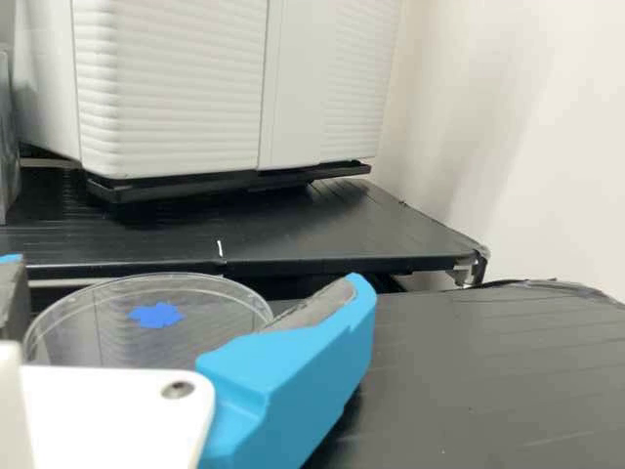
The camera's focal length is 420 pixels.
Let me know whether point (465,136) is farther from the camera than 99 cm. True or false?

False.

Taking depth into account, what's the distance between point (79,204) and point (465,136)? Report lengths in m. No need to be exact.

0.35 m.

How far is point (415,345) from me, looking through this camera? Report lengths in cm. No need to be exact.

19 cm.

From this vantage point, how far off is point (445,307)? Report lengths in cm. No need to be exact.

22 cm.

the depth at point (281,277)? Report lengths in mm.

287 mm.

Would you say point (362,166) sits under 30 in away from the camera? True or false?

True.

